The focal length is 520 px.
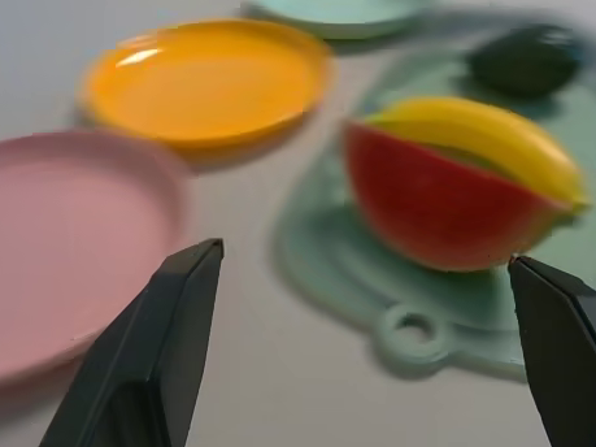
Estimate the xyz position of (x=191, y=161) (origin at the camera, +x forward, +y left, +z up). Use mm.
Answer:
(353, 72, 41)

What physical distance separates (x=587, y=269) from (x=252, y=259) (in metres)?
0.175

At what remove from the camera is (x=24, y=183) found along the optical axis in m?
0.330

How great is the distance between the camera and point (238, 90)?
0.417m

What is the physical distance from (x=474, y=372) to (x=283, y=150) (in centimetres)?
20.0

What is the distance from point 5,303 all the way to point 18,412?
63mm

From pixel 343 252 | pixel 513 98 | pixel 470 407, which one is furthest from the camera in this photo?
pixel 513 98

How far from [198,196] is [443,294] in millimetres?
162

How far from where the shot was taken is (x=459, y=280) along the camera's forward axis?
9.93 inches

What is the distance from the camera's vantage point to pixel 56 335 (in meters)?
0.244

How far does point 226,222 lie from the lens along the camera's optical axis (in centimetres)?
30.4

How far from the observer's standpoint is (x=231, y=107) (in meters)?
0.399

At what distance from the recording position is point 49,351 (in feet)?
0.775

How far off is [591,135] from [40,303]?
0.356 m

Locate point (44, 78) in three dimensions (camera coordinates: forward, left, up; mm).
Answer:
(458, 219, 126)

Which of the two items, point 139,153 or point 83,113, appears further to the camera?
point 83,113

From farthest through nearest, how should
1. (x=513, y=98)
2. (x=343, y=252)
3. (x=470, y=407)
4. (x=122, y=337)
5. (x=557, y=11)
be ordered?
1. (x=557, y=11)
2. (x=513, y=98)
3. (x=343, y=252)
4. (x=470, y=407)
5. (x=122, y=337)

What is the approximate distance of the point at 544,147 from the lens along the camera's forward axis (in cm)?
29.3

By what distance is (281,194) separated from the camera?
0.320 metres

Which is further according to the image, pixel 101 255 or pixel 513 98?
pixel 513 98

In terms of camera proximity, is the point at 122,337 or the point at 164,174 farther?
the point at 164,174

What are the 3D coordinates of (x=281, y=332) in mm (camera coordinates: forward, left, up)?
(243, 8, -51)

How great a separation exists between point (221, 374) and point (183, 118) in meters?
0.222
